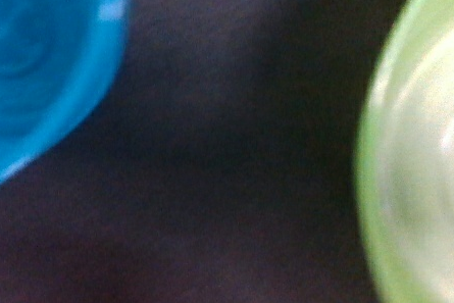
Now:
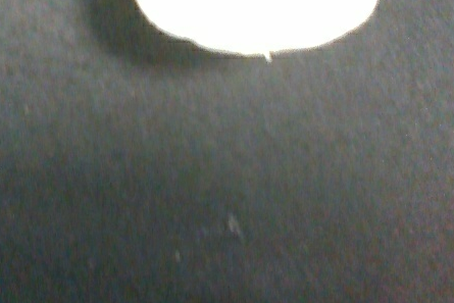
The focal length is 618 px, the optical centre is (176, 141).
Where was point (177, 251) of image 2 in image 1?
out of view
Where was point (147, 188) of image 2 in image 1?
out of view
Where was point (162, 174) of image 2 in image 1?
out of view
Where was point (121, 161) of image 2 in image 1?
out of view
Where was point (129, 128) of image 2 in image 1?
out of view
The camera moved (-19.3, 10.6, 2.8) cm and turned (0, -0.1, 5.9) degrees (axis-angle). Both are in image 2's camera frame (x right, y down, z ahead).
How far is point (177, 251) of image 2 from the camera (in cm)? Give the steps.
In image 1: out of view, so can't triangulate
Estimated depth ≈ 13.0 cm
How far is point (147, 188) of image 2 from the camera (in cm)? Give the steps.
In image 1: out of view, so can't triangulate
Estimated depth ≈ 13.0 cm
